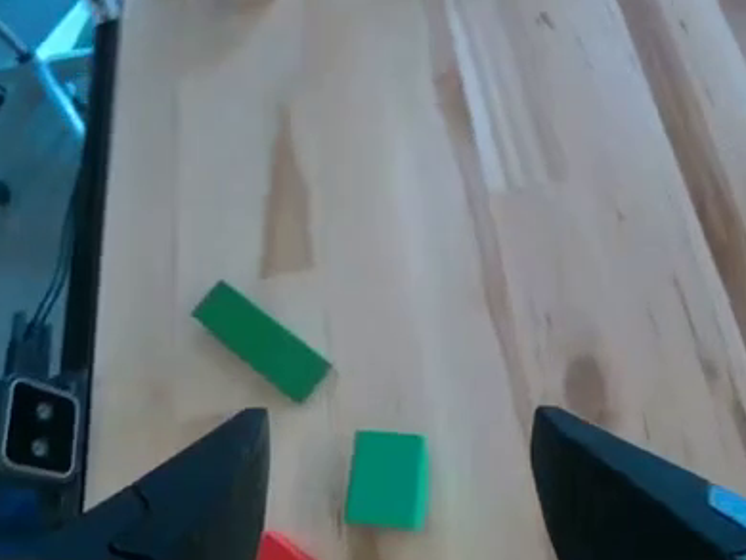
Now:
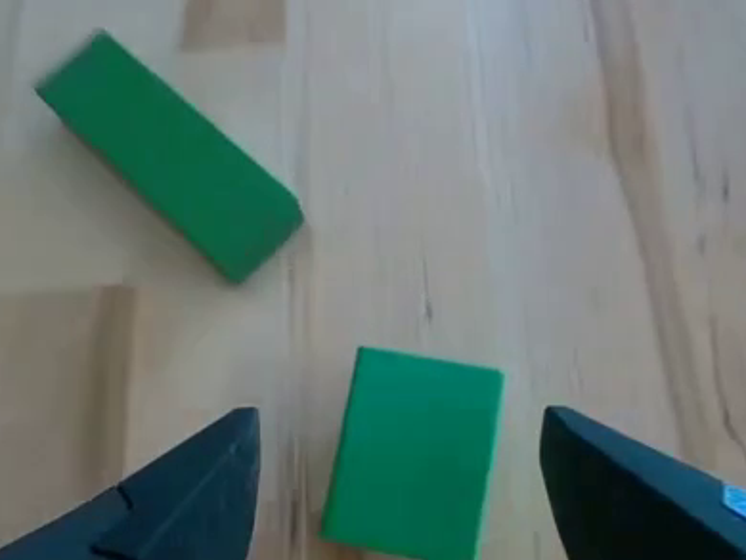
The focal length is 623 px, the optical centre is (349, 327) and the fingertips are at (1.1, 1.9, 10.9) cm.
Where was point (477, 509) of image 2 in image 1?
[414, 502]
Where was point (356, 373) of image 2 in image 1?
[356, 442]
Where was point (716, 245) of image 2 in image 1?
[544, 352]
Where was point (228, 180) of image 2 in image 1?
[290, 352]
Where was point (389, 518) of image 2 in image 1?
[375, 508]
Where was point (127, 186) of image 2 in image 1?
[241, 359]
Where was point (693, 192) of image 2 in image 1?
[532, 325]
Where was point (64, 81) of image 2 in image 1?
[204, 308]
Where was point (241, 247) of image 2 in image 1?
[300, 384]
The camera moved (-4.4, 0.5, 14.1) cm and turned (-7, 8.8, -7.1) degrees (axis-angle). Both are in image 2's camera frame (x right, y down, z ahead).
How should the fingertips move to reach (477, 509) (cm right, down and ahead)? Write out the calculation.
In image 1: (414, 502)
Lens distortion: small
With the camera's turn undone = (414, 502) rotated by (7, -8.8, 7.1) degrees = (301, 423)
Shift in x = 301 - 477 = -176 px
Pixels from centre = 301 - 349 = -48 px
Depth = (focal length · move right - pixels from centre · move ahead) / shift = (623 · (-4.4) - (-48) · 14.1) / (-176) = (-2741.2 - (-676.8)) / (-176) = -2064.4 / (-176) = 11.7 cm
Right of the camera = (x - centre x) · depth / focal length = (477 - 349) · 11.7 / 623 = 2.4 cm
Down from the camera = (y - centre y) · depth / focal length = (509 - 327) · 11.7 / 623 = 3.4 cm
Offset = (right, down, depth) - fingertips = (2.4, 3.4, 11.7) - (1.1, 1.9, 10.9) = (1.3, 1.5, 0.8) cm
If I closed now, would that point be between the fingertips? maybe
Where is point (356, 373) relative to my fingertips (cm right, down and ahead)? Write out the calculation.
In image 1: (356, 442)
Lens distortion: small
With the camera's turn undone = (356, 442) rotated by (7, -8.8, 7.1) degrees = (251, 360)
Shift in x = 251 - 356 = -105 px
Pixels from centre = 251 - 349 = -98 px
Depth = (focal length · move right - pixels from centre · move ahead) / shift = (623 · (-4.4) - (-98) · 14.1) / (-105) = (-2741.2 - (-1381.8)) / (-105) = -1359.4 / (-105) = 12.9 cm
Right of the camera = (x - centre x) · depth / focal length = (356 - 349) · 12.9 / 623 = 0.1 cm
Down from the camera = (y - centre y) · depth / focal length = (373 - 327) · 12.9 / 623 = 1.0 cm
Offset = (right, down, depth) - fingertips = (0.1, 1.0, 12.9) - (1.1, 1.9, 10.9) = (-1.0, -0.9, 2.0) cm
If I closed now, would that point be between the fingertips? no
